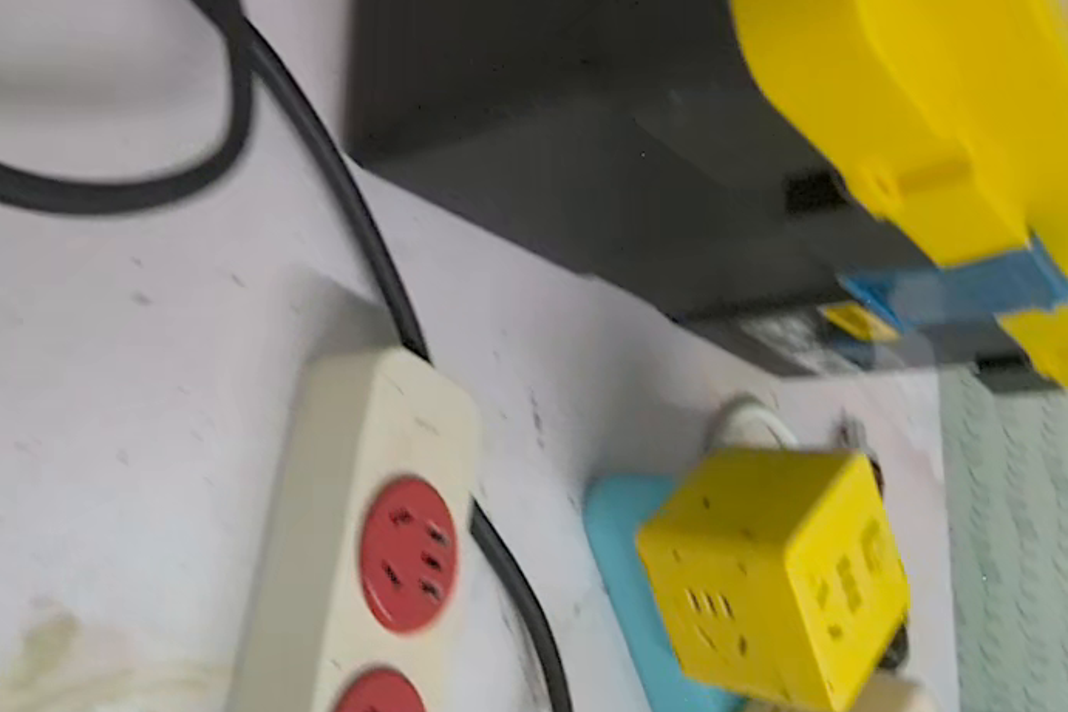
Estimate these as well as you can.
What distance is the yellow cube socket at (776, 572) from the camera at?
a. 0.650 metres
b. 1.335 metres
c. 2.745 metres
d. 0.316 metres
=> d
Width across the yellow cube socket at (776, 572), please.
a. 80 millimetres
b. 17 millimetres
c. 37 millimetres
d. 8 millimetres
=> a
